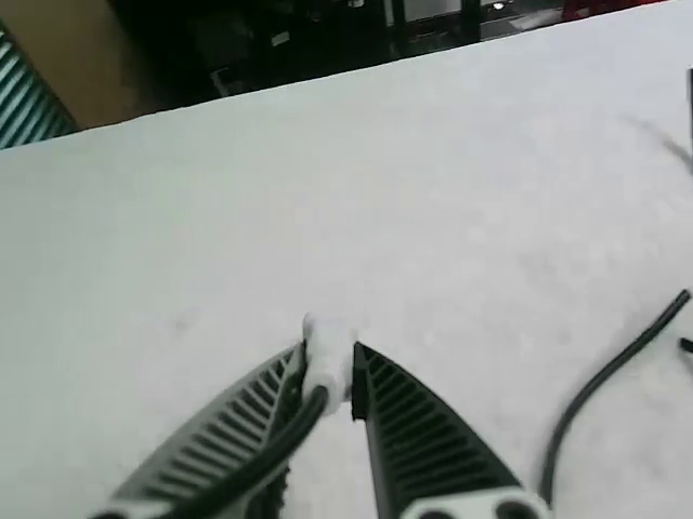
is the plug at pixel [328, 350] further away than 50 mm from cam Yep
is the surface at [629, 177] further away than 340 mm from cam Nope
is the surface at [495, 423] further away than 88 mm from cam Yep
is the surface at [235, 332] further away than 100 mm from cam Yep
